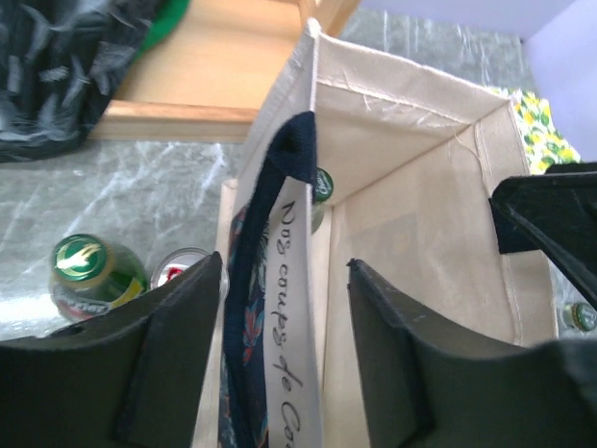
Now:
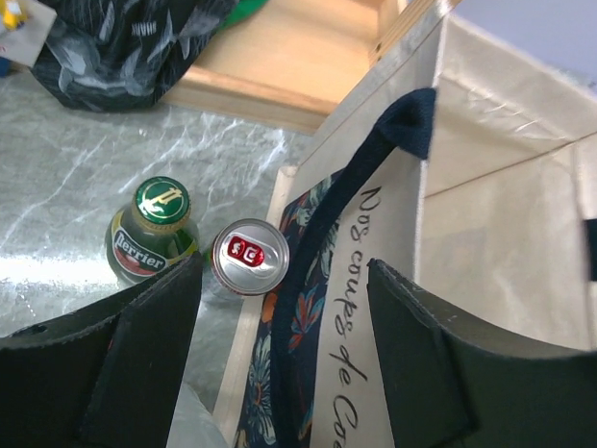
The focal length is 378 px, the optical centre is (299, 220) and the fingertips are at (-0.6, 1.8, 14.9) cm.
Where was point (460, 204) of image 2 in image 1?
[393, 192]
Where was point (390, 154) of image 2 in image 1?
[286, 177]
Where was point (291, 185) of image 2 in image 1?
[235, 197]
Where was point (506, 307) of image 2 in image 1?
[440, 285]
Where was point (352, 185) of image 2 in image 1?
[263, 207]
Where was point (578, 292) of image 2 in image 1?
[492, 266]
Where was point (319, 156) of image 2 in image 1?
[249, 170]
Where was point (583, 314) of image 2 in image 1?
[498, 285]
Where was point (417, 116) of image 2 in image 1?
[296, 143]
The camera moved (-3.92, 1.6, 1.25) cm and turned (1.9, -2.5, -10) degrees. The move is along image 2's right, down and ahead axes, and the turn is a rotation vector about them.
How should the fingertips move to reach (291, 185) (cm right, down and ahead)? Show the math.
Same point in image 1: (235, 197)
Lens distortion: small
Corrected for the turn = (235, 197) rotated by (-1.9, 2.5, 10) degrees = (256, 200)
Shift in x = 256 - 291 = -35 px
Pixels from centre = 256 - 299 = -43 px
Depth = (focal length × move right - pixels from centre × move ahead) / shift = (378 × (-3.92) - (-43) × 1.25) / (-35) = (-1481.76 - (-53.75)) / (-35) = -1428.01 / (-35) = 40.8 cm
Right of the camera = (x - centre x) × depth / focal length = (291 - 299) × 40.8 / 378 = -0.9 cm
Down from the camera = (y - centre y) × depth / focal length = (185 - 220) × 40.8 / 378 = -3.8 cm
Offset = (right, down, depth) - fingertips = (-0.9, -3.8, 40.8) - (-0.6, 1.8, 14.9) = (-0.3, -5.6, 25.9) cm
Between the fingers? no
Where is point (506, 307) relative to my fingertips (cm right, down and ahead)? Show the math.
Same point in image 1: (440, 285)
Lens distortion: small
Corrected for the turn = (440, 285) rotated by (-1.9, 2.5, 10) degrees = (445, 325)
Shift in x = 445 - 506 = -61 px
Pixels from centre = 445 - 299 = 146 px
Depth = (focal length × move right - pixels from centre × move ahead) / shift = (378 × (-3.92) - 146 × 1.25) / (-61) = (-1481.76 - 182.5) / (-61) = -1664.26 / (-61) = 27.3 cm
Right of the camera = (x - centre x) × depth / focal length = (506 - 299) × 27.3 / 378 = 15.0 cm
Down from the camera = (y - centre y) × depth / focal length = (307 - 220) × 27.3 / 378 = 6.3 cm
Offset = (right, down, depth) - fingertips = (15.0, 6.3, 27.3) - (-0.6, 1.8, 14.9) = (15.6, 4.5, 12.4) cm
Between the fingers? no
